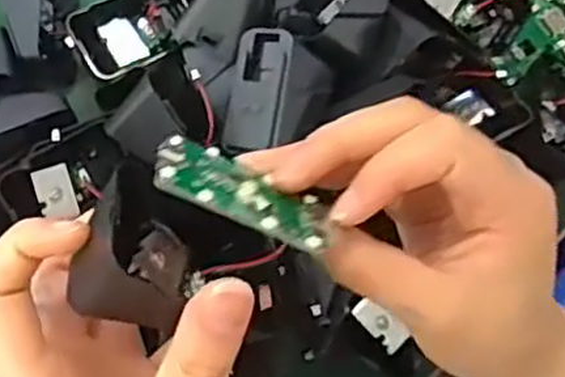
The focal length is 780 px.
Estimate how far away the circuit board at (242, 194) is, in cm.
25.5
